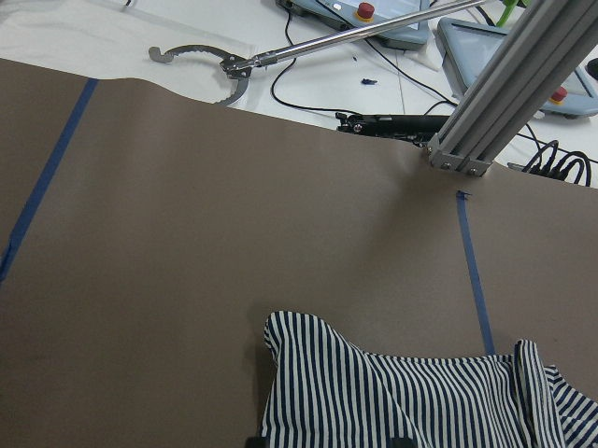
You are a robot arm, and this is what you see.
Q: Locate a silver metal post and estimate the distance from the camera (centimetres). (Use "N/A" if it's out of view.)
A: [508, 90], 40.3 cm
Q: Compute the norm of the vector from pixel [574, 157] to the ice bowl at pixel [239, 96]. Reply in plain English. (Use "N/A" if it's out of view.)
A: N/A
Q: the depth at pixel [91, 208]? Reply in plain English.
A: 36.2 cm or so.
